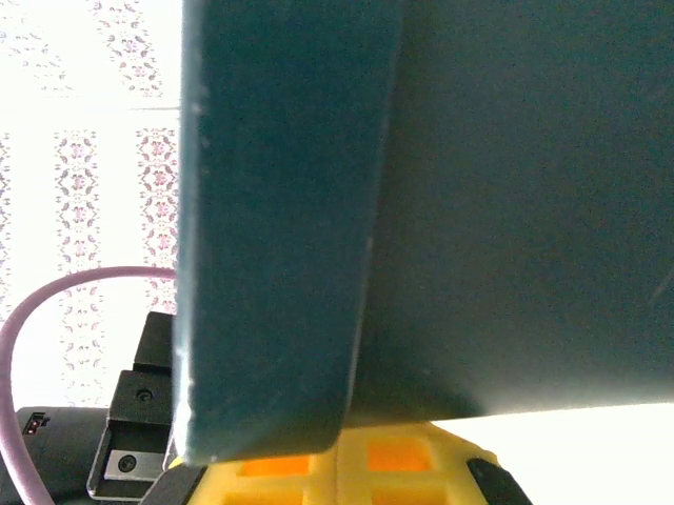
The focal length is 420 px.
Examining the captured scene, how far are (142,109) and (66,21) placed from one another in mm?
204

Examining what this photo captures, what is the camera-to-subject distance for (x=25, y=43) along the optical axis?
1.923ft

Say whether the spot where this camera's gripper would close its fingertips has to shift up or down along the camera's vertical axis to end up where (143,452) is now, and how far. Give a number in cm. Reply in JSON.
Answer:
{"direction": "down", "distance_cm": 3.7}

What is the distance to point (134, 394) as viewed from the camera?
0.157 m

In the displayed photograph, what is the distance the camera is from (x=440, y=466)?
62 mm

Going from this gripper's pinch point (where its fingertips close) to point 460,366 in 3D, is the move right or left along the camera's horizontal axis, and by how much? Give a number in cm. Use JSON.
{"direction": "right", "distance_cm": 1.7}

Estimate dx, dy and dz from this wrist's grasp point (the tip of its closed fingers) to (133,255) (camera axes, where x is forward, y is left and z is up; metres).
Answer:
(0.631, 0.359, 0.039)

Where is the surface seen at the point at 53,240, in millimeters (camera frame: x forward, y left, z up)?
(700, 485, 28)

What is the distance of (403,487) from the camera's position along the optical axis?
0.058 m

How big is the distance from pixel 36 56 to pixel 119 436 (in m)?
0.692

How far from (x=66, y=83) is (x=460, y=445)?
0.834m

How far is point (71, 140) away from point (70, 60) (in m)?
0.156

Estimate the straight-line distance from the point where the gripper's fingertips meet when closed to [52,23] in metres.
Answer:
0.701

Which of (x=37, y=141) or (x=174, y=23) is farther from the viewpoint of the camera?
(x=37, y=141)

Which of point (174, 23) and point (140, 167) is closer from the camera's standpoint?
point (174, 23)

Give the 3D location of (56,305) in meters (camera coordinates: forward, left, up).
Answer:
(0.682, 0.467, -0.081)

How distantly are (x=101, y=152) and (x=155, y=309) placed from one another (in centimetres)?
30.5

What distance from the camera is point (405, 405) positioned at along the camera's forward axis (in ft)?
0.202

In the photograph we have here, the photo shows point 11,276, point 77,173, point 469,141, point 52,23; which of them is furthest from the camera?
point 77,173

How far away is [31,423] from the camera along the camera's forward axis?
0.643ft

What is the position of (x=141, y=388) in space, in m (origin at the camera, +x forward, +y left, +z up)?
(0.159, 0.076, -0.051)

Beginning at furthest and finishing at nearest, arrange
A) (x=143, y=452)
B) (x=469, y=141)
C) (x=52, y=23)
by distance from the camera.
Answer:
(x=52, y=23) > (x=143, y=452) > (x=469, y=141)

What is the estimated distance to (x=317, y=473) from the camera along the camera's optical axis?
2.38 inches

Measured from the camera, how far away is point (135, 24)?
57.9 centimetres

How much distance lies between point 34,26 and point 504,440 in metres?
0.734

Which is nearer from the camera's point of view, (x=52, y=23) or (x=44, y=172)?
(x=52, y=23)

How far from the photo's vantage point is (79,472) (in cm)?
18.9
